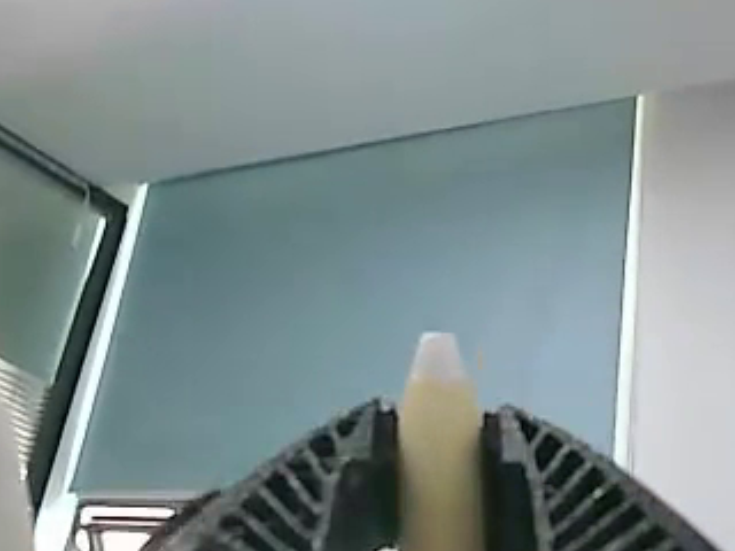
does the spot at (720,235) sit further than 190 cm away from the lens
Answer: Yes.
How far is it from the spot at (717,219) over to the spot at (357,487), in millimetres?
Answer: 2688 mm.
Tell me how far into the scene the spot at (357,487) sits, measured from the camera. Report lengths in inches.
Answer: 4.7 in.
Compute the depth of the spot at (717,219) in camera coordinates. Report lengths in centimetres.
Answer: 263.7 cm.
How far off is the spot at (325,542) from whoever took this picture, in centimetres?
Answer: 10.7 cm.
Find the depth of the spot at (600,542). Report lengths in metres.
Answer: 0.101 m.
